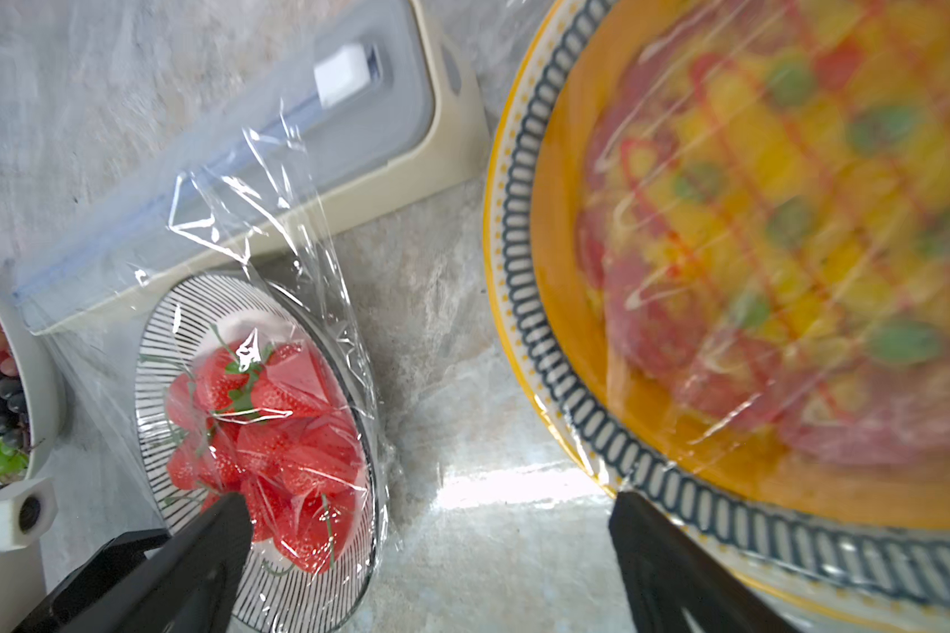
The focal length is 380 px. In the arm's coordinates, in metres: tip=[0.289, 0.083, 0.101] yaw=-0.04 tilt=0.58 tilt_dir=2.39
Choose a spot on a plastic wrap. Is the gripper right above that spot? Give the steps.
Plastic wrap: pixel (284, 224)
Where the gripper would land: (528, 395)
Error right in the picture ~ -0.101 m
Error up in the picture ~ 0.074 m
Picture right, in the arm's axes = (cos(yaw), sin(yaw)) = (cos(-0.04), sin(-0.04)) = (0.999, -0.040)
Picture up, in the arm's axes = (-sin(yaw), cos(yaw)) = (0.040, 0.999)
Move = error right * picture right + error up * picture up = -0.101 * (0.999, -0.040) + 0.074 * (0.040, 0.999) = (-0.098, 0.078) m
Goal = tip + move = (0.289, 0.083) + (-0.098, 0.078) = (0.191, 0.161) m
Distance to move = sqrt((-0.098)**2 + 0.078**2) = 0.125 m
Lined up (within 0.02 m)? 0.125 >= 0.02, so no
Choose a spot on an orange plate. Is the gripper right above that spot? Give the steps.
Orange plate: pixel (517, 212)
Where the gripper would land: (528, 395)
Error right in the picture ~ 0.011 m, after correcting for the viewing angle (in raw pixels, the point is left of the landing spot)
Error up in the picture ~ 0.073 m
Picture right, in the arm's axes = (cos(yaw), sin(yaw)) = (cos(-0.04), sin(-0.04)) = (0.999, -0.040)
Picture up, in the arm's axes = (-sin(yaw), cos(yaw)) = (0.040, 0.999)
Move = error right * picture right + error up * picture up = 0.011 * (0.999, -0.040) + 0.073 * (0.040, 0.999) = (0.014, 0.072) m
Goal = tip + move = (0.289, 0.083) + (0.014, 0.072) = (0.303, 0.155) m
Distance to move = sqrt(0.014**2 + 0.072**2) = 0.073 m
Lined up (within 0.02 m)? 0.073 >= 0.02, so no
